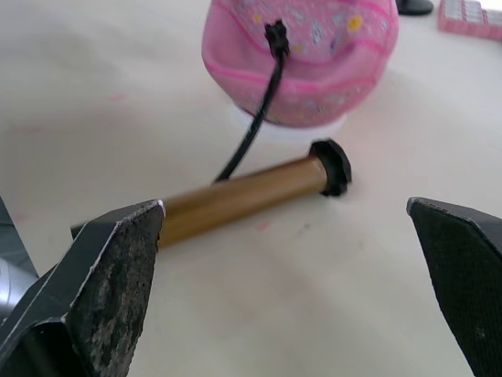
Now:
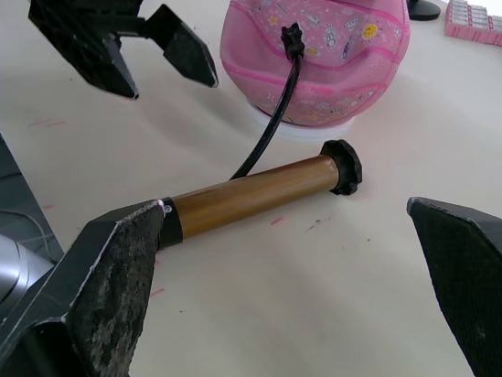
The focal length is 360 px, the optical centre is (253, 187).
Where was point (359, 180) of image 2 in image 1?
[349, 181]
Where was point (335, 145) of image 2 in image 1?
[322, 146]
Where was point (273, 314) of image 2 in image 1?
[258, 328]
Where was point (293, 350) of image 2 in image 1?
[278, 367]
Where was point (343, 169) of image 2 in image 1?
[331, 170]
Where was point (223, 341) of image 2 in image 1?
[203, 359]
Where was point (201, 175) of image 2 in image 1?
[184, 180]
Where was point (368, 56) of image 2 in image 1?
[354, 50]
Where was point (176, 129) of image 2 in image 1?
[160, 133]
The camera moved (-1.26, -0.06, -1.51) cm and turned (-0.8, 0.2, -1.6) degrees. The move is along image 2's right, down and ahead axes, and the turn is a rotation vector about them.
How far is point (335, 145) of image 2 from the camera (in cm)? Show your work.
In image 1: (322, 146)
Lens distortion: small
With the camera's turn undone = (322, 146) rotated by (0.8, -0.2, 1.6) degrees = (322, 143)
Disparity in x = 322 - 335 = -13 px
Pixels from centre = 322 - 253 = 69 px
Depth = (focal length * move right - pixels from centre * move ahead) / disparity = (360 * (-1.26) - 69 * (-1.51)) / (-13) = (-453.6 - (-104.19)) / (-13) = -349.41 / (-13) = 26.9 cm
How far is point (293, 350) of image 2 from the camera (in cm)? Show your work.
In image 1: (278, 367)
Lens distortion: small
With the camera's turn undone = (278, 367) rotated by (0.8, -0.2, 1.6) degrees = (272, 361)
Disparity in x = 272 - 293 = -21 px
Pixels from centre = 272 - 253 = 19 px
Depth = (focal length * move right - pixels from centre * move ahead) / disparity = (360 * (-1.26) - 19 * (-1.51)) / (-21) = (-453.6 - (-28.69)) / (-21) = -424.91 / (-21) = 20.2 cm
